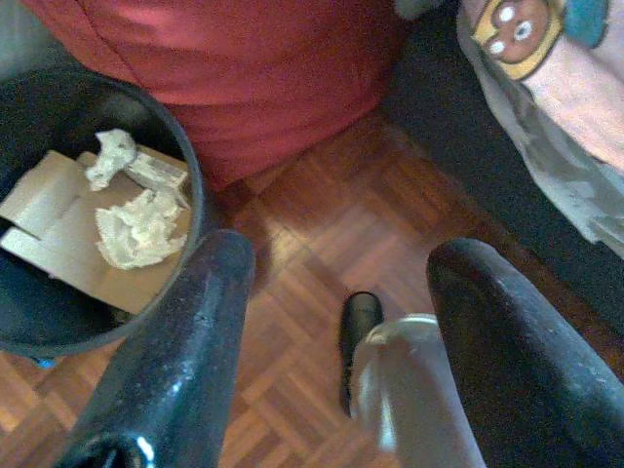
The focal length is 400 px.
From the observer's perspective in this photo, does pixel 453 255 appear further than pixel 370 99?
No

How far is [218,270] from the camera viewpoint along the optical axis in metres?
0.078

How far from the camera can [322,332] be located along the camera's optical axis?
2.134 feet

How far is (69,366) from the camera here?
658mm

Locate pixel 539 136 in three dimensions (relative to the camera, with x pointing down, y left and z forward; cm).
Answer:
(-9.8, -23.2, 39.5)

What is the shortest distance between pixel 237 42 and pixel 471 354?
0.381 meters

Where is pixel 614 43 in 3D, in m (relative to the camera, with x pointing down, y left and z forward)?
(-0.137, -0.221, 0.283)

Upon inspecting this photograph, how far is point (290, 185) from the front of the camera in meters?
0.683

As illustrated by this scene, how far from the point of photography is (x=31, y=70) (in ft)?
1.359

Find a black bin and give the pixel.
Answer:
(58,322)

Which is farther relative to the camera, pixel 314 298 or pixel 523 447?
pixel 314 298

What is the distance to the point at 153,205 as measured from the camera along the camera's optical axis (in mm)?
544

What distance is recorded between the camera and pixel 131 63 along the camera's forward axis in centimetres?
36.7

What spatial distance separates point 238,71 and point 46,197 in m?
0.290

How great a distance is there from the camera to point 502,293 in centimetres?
7.2

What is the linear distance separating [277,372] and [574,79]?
0.552 m

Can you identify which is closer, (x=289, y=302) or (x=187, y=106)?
(x=187, y=106)

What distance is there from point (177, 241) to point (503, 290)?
50.1 centimetres
